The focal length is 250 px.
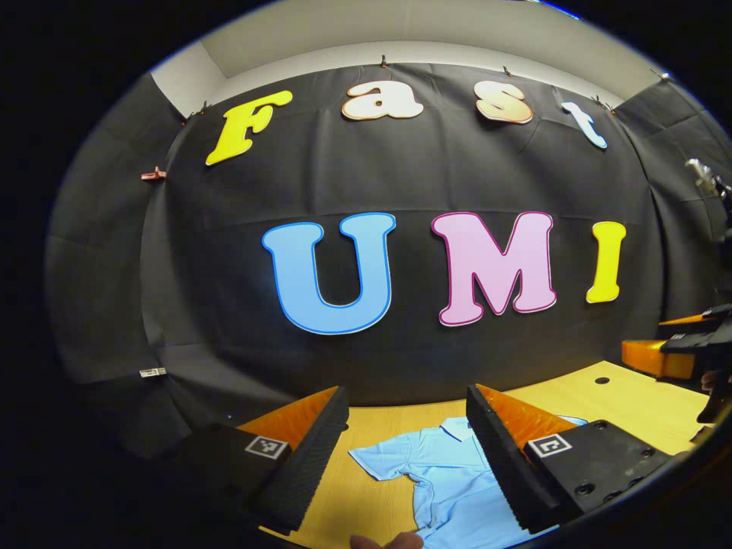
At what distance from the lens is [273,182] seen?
63.2 centimetres

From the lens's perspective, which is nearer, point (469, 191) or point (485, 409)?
point (485, 409)

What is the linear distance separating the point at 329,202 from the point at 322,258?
0.555 ft

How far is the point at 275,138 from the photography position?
0.64m

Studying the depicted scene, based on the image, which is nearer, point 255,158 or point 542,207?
point 542,207

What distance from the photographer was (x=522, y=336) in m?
0.56

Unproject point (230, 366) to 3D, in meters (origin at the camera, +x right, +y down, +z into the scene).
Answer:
(-0.438, 0.316, 0.630)

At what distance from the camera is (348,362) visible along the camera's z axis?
62.6cm

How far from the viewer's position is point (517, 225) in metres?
0.56

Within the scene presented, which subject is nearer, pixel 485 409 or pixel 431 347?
pixel 485 409

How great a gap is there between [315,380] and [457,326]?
1.465 ft

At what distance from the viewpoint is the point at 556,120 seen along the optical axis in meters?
0.53

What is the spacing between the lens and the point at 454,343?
59.1 centimetres

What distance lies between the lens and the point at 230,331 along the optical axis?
2.084ft

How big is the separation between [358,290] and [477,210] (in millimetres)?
390

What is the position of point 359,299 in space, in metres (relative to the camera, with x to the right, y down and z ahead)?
(-0.017, 0.069, 0.599)

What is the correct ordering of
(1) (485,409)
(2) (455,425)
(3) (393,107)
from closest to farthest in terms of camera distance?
(1) (485,409) < (2) (455,425) < (3) (393,107)

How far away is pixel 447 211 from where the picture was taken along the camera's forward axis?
1.903 ft

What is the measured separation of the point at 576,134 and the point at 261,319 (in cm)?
134.8

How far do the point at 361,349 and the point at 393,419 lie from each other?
0.873 feet

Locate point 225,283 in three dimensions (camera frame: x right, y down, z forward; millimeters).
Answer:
(-423, 27, 641)

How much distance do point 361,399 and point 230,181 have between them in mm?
876

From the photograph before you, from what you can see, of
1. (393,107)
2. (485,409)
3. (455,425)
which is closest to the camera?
(485,409)
